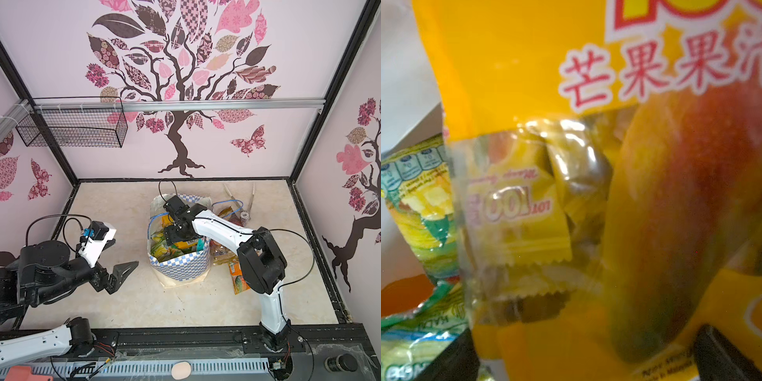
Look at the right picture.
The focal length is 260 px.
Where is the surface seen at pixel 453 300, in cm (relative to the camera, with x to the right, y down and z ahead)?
(-4.4, 3.9, 10.2)

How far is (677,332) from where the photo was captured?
0.253 feet

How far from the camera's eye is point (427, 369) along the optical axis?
0.08m

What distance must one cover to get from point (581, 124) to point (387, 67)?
0.249 feet

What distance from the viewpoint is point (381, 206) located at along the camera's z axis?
5.67 inches

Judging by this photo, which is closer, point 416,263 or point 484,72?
point 484,72

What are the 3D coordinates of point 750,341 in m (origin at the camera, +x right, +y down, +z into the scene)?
(0.054, 0.043, 0.076)

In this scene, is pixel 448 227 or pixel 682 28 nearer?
pixel 682 28

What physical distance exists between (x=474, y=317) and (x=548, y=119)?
0.06m

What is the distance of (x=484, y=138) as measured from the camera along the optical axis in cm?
6.4

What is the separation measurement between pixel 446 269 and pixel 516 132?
0.08 meters

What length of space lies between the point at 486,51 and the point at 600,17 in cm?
2.6

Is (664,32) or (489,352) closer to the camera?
(664,32)

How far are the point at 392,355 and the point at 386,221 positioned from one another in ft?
0.24

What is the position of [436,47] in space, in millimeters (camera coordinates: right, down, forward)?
(-31, -31, 63)

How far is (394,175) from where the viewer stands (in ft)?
0.40

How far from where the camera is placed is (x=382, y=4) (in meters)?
0.07

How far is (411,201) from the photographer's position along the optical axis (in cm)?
12.0

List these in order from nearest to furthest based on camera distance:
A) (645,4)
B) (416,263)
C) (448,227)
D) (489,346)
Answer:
(645,4), (489,346), (448,227), (416,263)

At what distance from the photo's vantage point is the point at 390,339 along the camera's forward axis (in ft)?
0.33

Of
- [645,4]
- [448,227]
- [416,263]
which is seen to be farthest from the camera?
[416,263]

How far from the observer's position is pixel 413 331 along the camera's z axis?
99mm

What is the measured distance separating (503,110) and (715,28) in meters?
0.05
